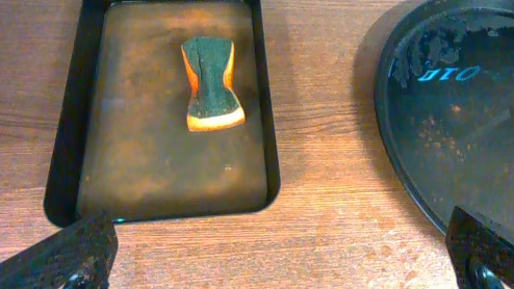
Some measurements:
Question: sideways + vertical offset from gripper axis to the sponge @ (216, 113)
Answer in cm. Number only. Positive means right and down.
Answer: [-6.2, 7.1]

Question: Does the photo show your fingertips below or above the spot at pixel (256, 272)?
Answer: above

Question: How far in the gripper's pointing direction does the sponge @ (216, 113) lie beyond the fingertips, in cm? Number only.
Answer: 20.9

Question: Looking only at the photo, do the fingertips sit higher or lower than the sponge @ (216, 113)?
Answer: lower

